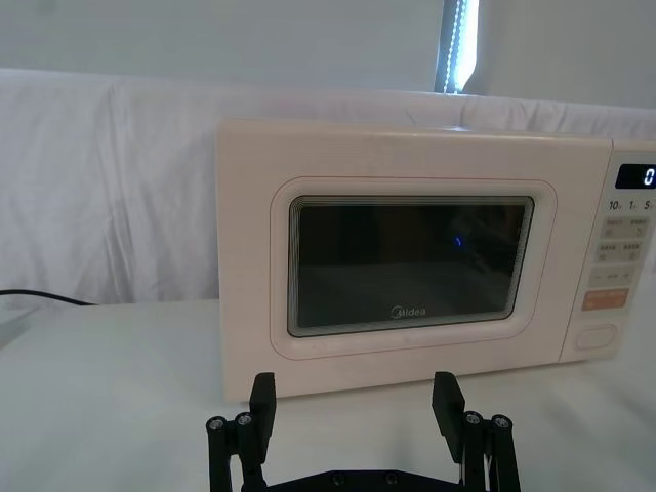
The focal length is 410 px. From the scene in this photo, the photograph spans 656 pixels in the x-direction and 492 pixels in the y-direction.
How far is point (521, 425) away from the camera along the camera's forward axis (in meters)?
0.36

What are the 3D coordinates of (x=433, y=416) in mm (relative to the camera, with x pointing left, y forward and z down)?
(-91, 363, 154)

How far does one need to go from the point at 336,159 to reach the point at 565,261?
25.5cm

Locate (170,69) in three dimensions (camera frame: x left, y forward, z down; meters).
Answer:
(0.309, 0.775, -0.339)

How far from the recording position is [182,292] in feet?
2.14

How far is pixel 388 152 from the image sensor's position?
0.31 m

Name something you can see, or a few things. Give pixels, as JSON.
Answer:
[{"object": "dark window", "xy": [410, 264]}]

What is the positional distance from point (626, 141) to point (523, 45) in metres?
0.65

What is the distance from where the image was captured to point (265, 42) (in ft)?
2.65

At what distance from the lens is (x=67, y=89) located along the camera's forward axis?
537 millimetres

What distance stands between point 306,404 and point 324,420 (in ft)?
0.09

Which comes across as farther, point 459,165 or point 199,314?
point 199,314

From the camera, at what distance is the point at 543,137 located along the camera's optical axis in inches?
13.75

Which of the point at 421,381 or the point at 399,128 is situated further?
the point at 421,381

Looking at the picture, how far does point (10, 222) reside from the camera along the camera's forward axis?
0.56 m

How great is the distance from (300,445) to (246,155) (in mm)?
231

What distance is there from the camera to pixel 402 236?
348 mm

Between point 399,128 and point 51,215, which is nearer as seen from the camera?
point 399,128
